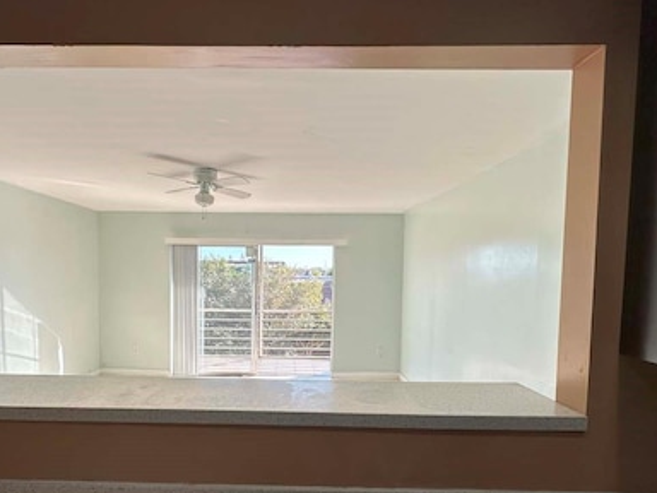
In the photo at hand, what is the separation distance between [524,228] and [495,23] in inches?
74.2

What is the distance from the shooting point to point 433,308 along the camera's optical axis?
16.0ft

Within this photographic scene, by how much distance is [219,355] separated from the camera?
261 inches

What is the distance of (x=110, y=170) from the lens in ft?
11.7

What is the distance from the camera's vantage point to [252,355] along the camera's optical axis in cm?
661

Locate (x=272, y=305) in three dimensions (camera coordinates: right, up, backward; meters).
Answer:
(-0.82, -0.87, -6.64)

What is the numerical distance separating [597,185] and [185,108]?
66.4 inches

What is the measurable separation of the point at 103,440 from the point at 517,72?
176 cm

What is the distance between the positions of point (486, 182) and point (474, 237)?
0.44 metres

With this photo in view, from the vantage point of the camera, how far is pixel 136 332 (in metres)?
6.36

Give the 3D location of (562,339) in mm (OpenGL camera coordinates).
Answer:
(606, -253, -1280)

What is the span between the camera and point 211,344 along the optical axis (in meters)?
6.62

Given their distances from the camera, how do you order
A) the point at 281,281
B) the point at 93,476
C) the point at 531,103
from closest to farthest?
the point at 93,476, the point at 531,103, the point at 281,281

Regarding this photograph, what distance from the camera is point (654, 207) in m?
1.10

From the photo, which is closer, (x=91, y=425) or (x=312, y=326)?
(x=91, y=425)

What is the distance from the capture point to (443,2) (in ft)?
3.87

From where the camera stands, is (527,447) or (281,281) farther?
(281,281)

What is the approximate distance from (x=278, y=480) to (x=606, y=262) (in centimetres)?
94

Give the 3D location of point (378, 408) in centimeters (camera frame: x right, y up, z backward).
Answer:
(12, -41, -116)

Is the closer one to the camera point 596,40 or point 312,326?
point 596,40

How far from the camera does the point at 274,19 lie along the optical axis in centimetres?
114

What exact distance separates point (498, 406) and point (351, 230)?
5359 mm

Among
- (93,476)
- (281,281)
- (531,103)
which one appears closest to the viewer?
(93,476)
